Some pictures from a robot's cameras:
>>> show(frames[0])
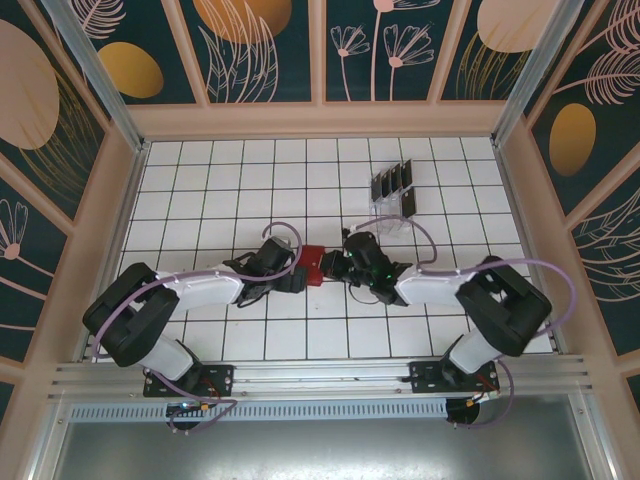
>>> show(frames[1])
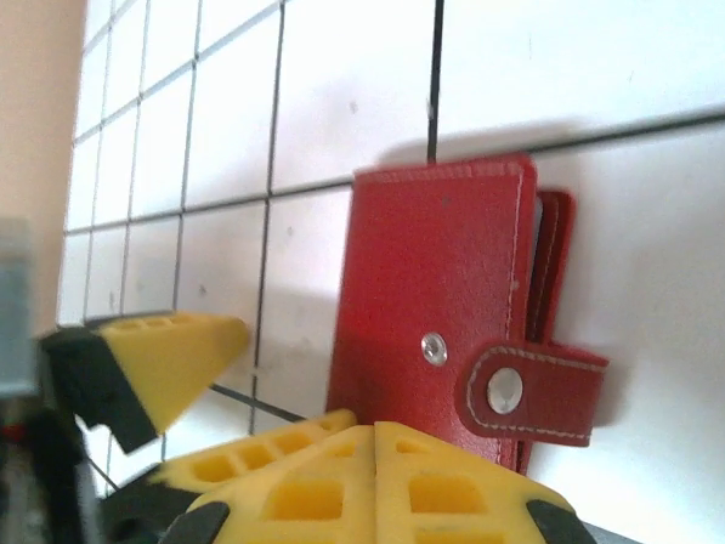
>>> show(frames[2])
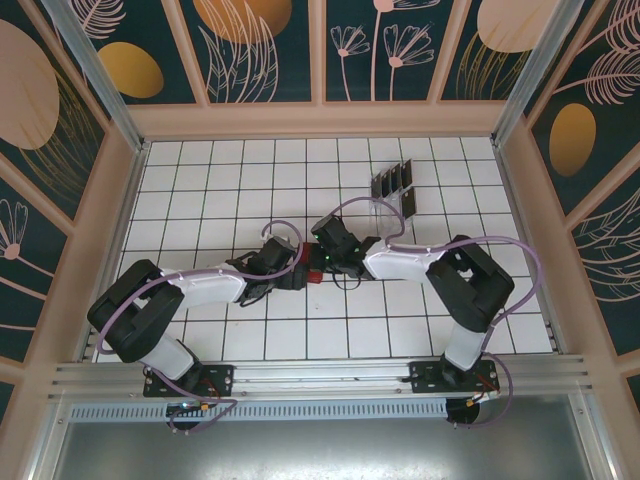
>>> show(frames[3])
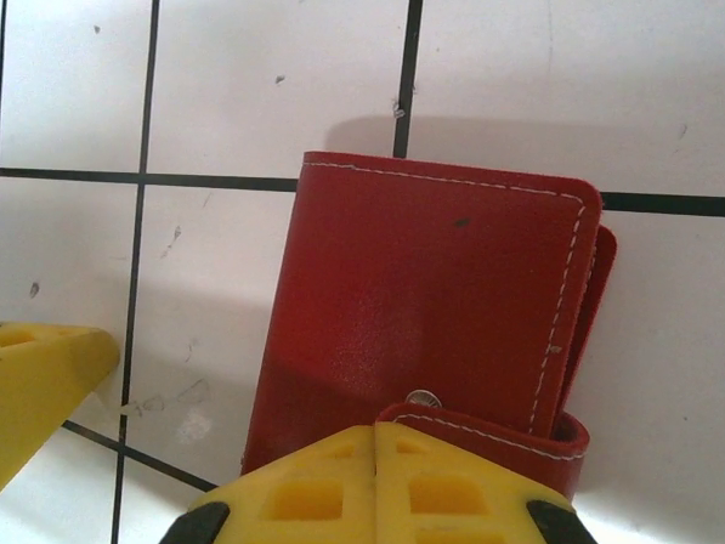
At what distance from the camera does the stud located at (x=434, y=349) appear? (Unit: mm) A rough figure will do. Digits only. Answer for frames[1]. 133
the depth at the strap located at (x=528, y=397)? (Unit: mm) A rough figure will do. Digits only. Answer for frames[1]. 107
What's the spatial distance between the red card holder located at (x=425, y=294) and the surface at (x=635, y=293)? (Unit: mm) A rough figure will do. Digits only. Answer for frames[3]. 45
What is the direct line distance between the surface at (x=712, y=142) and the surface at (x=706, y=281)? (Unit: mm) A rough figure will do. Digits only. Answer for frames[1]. 31
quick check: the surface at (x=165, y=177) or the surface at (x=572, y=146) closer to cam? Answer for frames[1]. surface at (x=572, y=146)
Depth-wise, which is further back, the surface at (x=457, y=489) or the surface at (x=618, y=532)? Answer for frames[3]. surface at (x=618, y=532)
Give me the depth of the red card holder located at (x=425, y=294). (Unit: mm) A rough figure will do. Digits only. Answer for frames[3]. 100
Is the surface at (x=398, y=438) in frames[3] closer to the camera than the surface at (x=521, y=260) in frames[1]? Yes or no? yes
